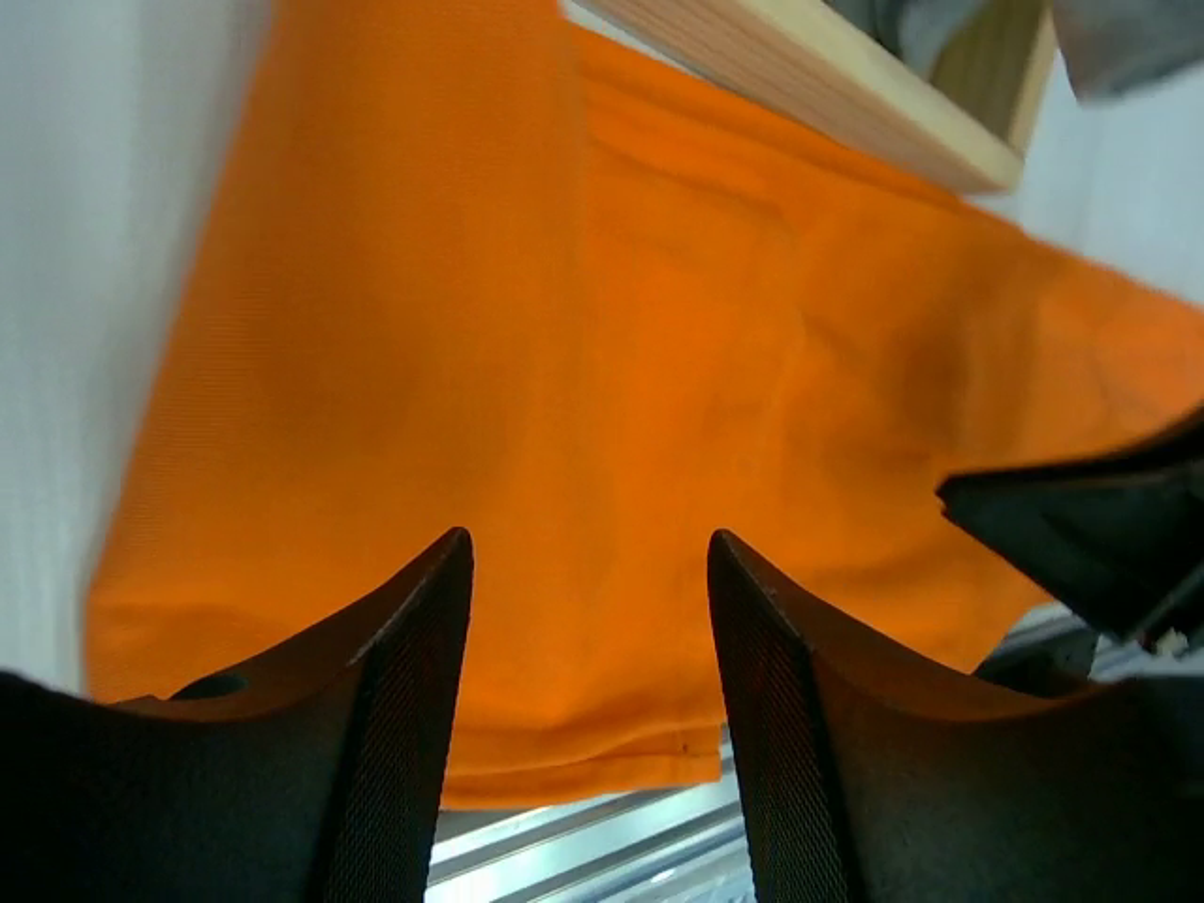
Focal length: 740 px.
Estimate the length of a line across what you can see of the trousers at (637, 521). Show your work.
Physical size: about 27.7 cm
Edges: (549, 804), (766, 111)
Size in pixels = sqrt((766 - 549)^2 + (804 - 111)^2) = 726 px
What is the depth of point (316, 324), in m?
0.202
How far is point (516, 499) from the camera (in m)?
0.243
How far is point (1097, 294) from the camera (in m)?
0.445
